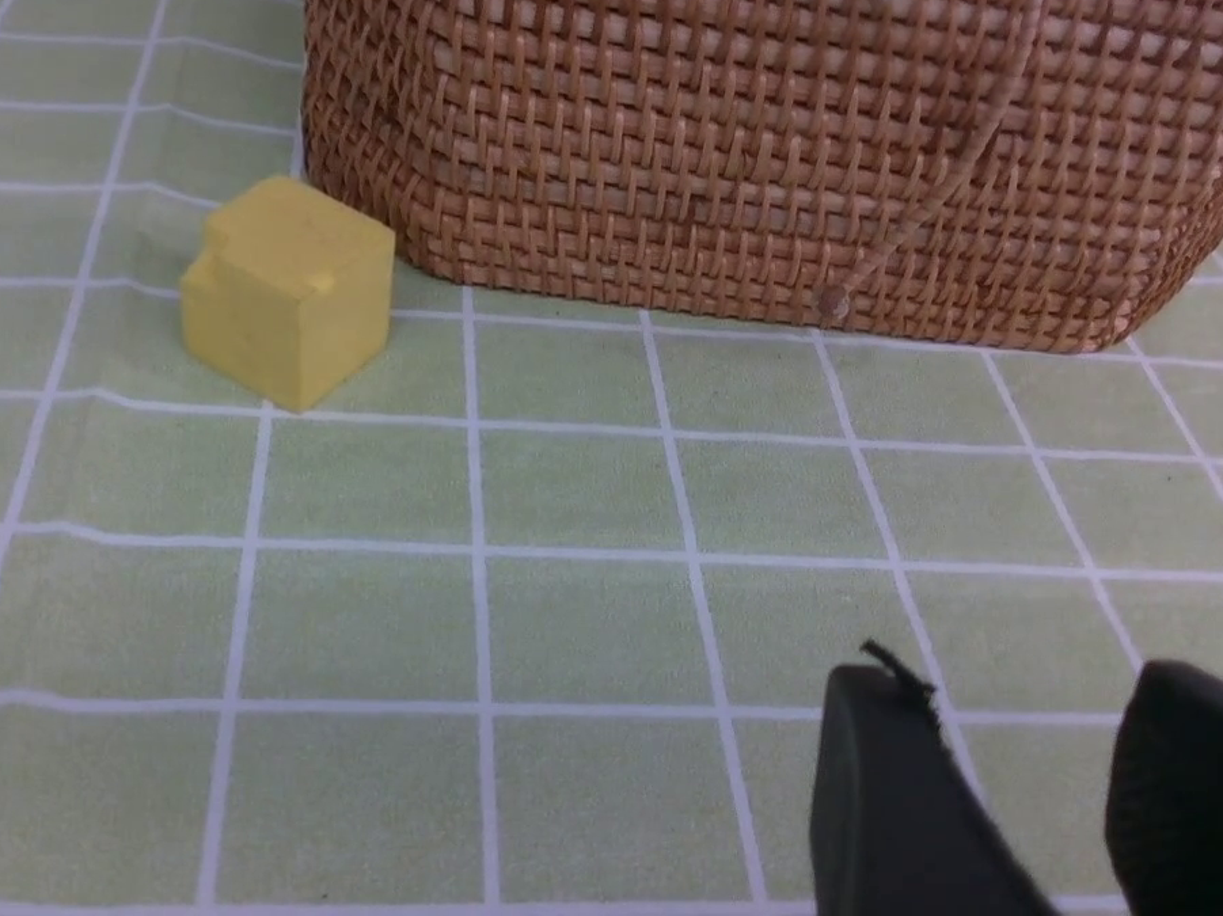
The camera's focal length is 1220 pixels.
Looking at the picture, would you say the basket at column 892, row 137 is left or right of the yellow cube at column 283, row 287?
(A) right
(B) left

(A) right

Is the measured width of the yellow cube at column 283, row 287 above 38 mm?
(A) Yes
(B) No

(A) Yes

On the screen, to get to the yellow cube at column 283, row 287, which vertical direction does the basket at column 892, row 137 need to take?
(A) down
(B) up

(A) down

